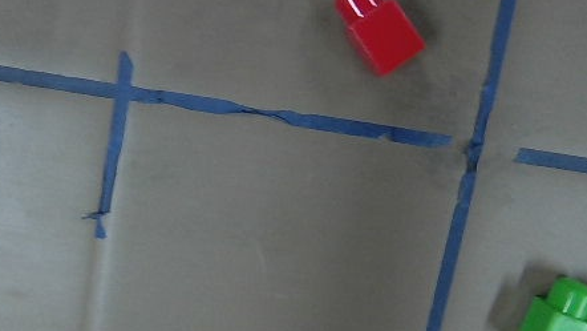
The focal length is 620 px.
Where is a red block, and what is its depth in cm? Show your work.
Position in the image: (381, 25)
Edges: (352, 41), (401, 8)
Size in the image = √((401 − 352)² + (41 − 8)²) = 59 px
Actual size ≈ 3.5 cm
Distance from the camera = focal length × actual size ÷ size in the image = 620 × 3.5 ÷ 59 = 36.8 cm
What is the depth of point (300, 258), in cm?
43.0
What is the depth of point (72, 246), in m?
0.432
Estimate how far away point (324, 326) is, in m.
0.438
